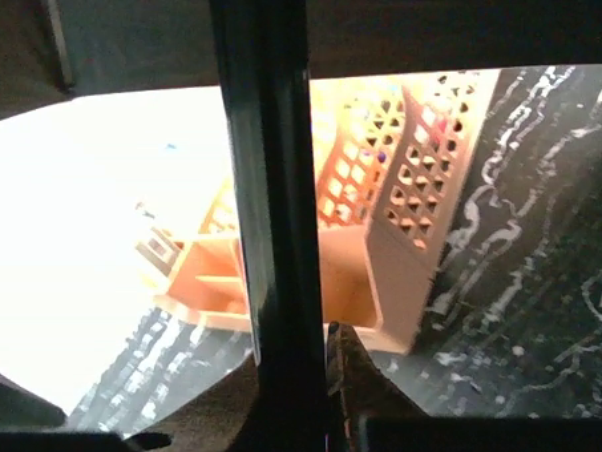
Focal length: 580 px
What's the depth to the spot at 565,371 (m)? about 0.350 m
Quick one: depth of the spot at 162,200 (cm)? about 66.0 cm
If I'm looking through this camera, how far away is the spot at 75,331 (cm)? about 79.8 cm
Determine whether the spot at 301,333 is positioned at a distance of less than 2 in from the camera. no
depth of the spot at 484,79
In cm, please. about 55.0 cm
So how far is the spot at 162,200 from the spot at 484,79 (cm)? about 36.5 cm
